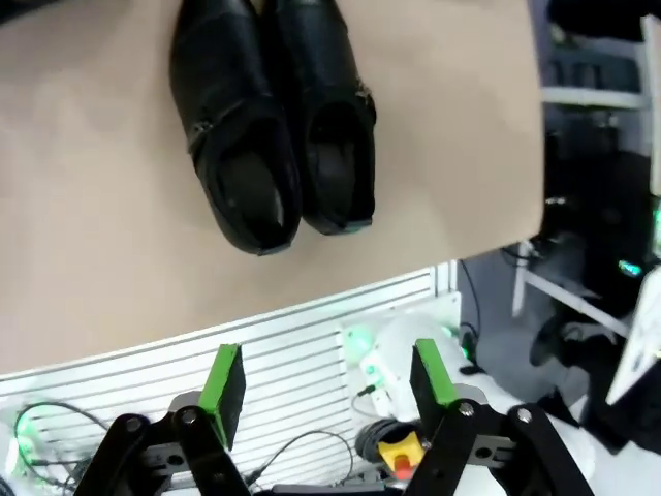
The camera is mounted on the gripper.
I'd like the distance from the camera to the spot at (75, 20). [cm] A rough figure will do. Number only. 25
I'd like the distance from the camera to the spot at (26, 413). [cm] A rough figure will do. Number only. 45
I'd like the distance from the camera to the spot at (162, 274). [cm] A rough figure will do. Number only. 36
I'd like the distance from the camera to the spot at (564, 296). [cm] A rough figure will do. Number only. 151
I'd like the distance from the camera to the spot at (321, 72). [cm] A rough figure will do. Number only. 27
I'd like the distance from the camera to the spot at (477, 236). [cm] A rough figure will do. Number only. 48
